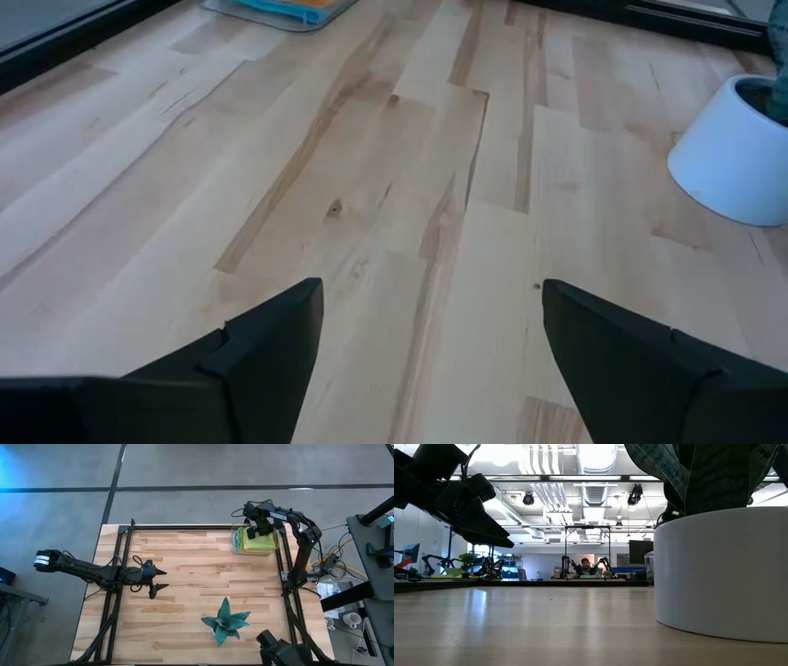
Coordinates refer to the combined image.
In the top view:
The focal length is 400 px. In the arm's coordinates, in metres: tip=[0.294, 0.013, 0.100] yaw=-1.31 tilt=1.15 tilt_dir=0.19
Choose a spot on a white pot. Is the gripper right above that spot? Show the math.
White pot: at (737, 161)
Going straight down, the gripper lands at: (389, 428)
Error right in the image ≈ 0.247 m
Error up in the image ≈ 0.173 m
Image right, in the arm's axes = (cos(yaw), sin(yaw)) = (cos(-1.31), sin(-1.31)) = (0.258, -0.966)
Image up, in the arm's axes = (-sin(yaw), cos(yaw)) = (0.966, 0.258)
Move = error right × image right + error up × image up = 0.247 × (0.258, -0.966) + 0.173 × (0.966, 0.258) = (0.231, -0.194) m
Target = tip + move = (0.294, 0.013) + (0.231, -0.194) = (0.525, -0.181) m
Length of the move = √(0.231² + (-0.194)²) = 0.302 m
Lined up (within 0.02 m)? 0.302 ≥ 0.02, so no
